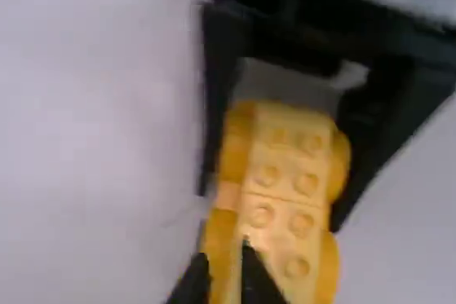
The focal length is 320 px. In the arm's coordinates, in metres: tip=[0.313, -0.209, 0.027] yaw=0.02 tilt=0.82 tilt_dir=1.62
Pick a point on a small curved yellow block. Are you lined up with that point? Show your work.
Small curved yellow block: at (285, 160)
Where the gripper would land if lowered vertically: (227, 267)
Gap right in the image ~ 0.024 m
Gap up in the image ~ 0.040 m
Image right, in the arm's axes = (cos(yaw), sin(yaw)) = (cos(0.02), sin(0.02)) = (1.000, 0.020)
Image up, in the arm's axes = (-sin(yaw), cos(yaw)) = (-0.020, 1.000)
Move = gap right * image right + gap up * image up = 0.024 * (1.000, 0.020) + 0.040 * (-0.020, 1.000) = (0.023, 0.040) m
Goal = tip + move = (0.313, -0.209) + (0.023, 0.040) = (0.336, -0.169) m
Length of the move = sqrt(0.023**2 + 0.040**2) = 0.046 m
Lined up (within 0.02 m)? 0.046 >= 0.02, so no
